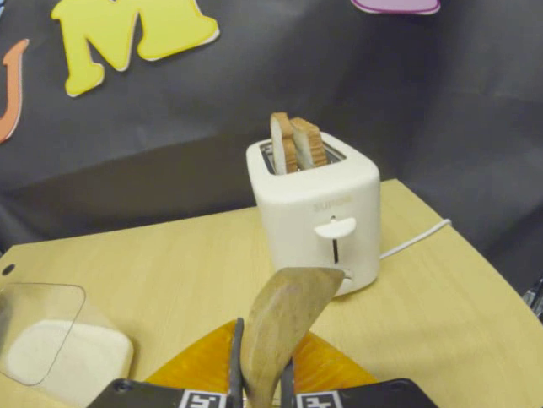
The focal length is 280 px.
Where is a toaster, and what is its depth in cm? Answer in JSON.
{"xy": [321, 220], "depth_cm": 24.9}
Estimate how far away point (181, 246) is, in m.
0.46
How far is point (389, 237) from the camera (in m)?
0.36
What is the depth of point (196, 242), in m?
0.46
